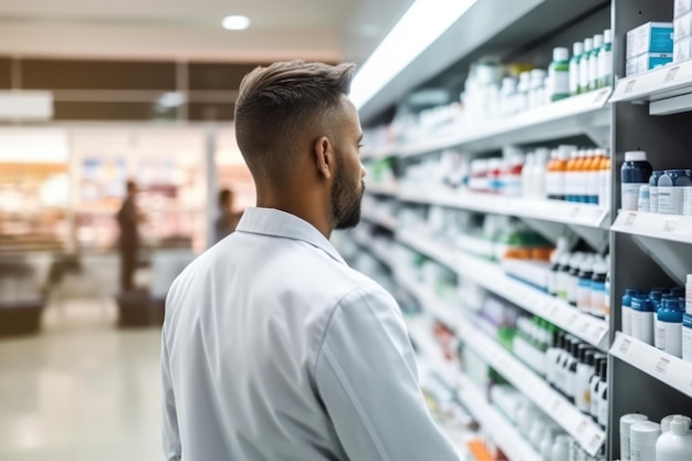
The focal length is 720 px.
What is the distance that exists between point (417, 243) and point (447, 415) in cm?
140

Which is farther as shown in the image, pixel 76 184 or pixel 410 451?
pixel 76 184

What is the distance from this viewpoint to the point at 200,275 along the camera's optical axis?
56.4 inches

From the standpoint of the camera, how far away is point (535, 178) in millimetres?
3158

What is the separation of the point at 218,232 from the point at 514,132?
5261 mm

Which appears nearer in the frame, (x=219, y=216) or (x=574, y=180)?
(x=574, y=180)

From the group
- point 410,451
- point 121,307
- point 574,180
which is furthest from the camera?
point 121,307

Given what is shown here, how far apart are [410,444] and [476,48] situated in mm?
3448

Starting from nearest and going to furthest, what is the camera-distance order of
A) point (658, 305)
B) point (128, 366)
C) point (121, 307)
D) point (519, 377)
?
point (658, 305), point (519, 377), point (128, 366), point (121, 307)

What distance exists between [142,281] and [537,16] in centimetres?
747

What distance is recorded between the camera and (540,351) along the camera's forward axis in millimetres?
3182

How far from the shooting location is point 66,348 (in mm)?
7973

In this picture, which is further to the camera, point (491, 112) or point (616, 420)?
point (491, 112)

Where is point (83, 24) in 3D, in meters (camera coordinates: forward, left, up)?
(6.49, 2.38, 1.87)

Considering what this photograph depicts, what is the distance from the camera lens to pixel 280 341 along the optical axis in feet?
4.00

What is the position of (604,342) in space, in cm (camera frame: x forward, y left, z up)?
(228, -82, -36)

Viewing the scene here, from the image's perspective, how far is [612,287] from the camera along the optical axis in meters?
2.23

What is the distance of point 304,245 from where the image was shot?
52.9 inches

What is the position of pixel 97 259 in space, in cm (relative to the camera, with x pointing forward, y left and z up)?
(965, 335, -39)

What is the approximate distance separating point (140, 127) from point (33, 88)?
4.68 ft

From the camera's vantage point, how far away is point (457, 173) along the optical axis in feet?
15.4

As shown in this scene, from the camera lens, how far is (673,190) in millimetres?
1912

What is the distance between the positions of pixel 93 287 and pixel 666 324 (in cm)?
890
